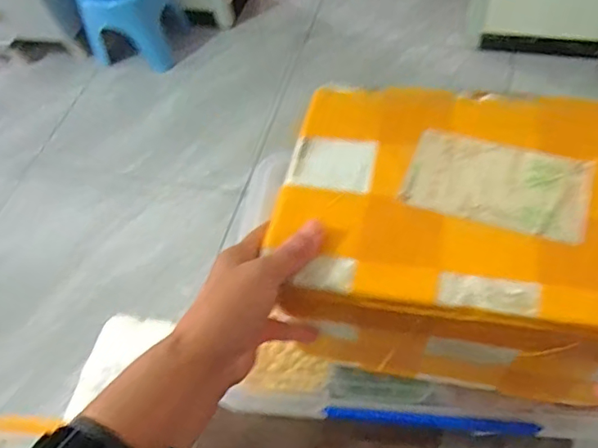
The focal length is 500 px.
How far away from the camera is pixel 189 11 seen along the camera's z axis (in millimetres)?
2228

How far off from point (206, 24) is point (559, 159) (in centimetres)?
219.3

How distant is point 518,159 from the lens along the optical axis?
364 mm

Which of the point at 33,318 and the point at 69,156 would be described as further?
the point at 69,156

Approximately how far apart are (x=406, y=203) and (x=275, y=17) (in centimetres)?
218.5

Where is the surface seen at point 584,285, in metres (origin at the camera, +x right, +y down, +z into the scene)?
(0.184, 0.040, 0.304)

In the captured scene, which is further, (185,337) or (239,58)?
(239,58)

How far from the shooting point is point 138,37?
2.211 meters

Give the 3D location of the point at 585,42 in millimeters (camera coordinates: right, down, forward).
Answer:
(1072, -678, 1775)

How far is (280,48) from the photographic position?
2.397m

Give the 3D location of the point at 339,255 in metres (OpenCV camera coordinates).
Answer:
(0.029, 0.022, 0.345)

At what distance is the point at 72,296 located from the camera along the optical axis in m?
1.698

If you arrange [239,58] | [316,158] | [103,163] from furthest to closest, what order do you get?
1. [239,58]
2. [103,163]
3. [316,158]

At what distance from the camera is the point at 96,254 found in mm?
1758

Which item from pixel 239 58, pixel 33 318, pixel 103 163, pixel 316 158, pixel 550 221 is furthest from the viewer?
pixel 239 58

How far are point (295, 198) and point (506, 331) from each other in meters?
0.175

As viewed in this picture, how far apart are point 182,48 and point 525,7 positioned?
1451mm

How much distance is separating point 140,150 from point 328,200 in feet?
5.451

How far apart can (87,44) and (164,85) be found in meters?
0.512

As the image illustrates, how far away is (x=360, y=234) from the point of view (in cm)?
35.4

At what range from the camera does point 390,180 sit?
37.7cm

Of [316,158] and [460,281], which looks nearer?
[460,281]

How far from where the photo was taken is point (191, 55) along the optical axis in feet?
7.646
